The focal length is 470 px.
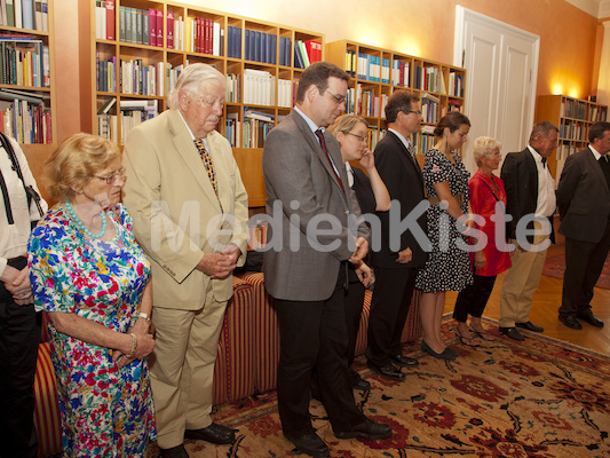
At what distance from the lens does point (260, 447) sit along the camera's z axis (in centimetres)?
220

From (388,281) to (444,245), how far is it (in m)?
0.49

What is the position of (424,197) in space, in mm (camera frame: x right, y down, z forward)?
(746, -197, 2906)

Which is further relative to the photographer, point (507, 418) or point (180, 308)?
point (507, 418)

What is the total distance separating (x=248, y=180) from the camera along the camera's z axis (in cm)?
433

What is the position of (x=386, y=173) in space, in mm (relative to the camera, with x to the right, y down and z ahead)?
(488, -333, 2787)

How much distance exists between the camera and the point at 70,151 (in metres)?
1.54

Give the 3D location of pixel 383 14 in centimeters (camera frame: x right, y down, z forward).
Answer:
(100, -272, 589)

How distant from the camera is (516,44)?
25.0 ft

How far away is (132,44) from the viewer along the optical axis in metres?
3.81

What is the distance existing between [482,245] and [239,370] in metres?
1.94

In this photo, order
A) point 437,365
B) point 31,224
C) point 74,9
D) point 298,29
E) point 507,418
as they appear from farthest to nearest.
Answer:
point 298,29 → point 74,9 → point 437,365 → point 507,418 → point 31,224

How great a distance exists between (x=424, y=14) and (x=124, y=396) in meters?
6.26

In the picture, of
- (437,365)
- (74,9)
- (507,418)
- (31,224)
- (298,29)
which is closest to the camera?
(31,224)

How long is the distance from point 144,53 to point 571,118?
297 inches

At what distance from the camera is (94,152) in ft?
5.09

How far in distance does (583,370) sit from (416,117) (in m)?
2.11

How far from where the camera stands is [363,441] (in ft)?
7.42

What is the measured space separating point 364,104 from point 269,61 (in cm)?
135

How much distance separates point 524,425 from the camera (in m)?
2.48

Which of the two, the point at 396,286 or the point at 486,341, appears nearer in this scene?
the point at 396,286

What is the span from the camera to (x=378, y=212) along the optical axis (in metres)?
2.78
